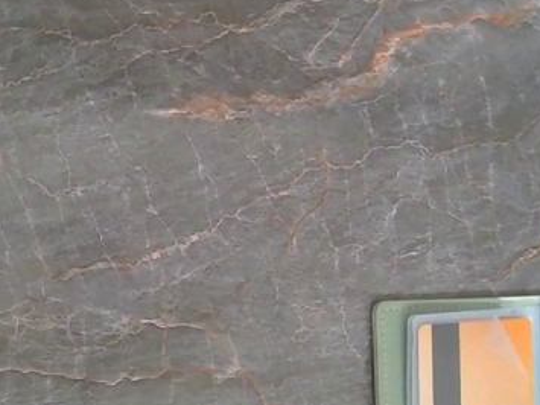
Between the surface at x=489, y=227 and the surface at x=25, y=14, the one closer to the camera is the surface at x=25, y=14.
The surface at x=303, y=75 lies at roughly 0.244 m from the camera.
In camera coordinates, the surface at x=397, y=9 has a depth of 0.258 m.
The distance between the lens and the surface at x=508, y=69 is 0.273 m.
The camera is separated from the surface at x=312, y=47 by 0.246 m.
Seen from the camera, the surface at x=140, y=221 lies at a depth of 0.221 m.
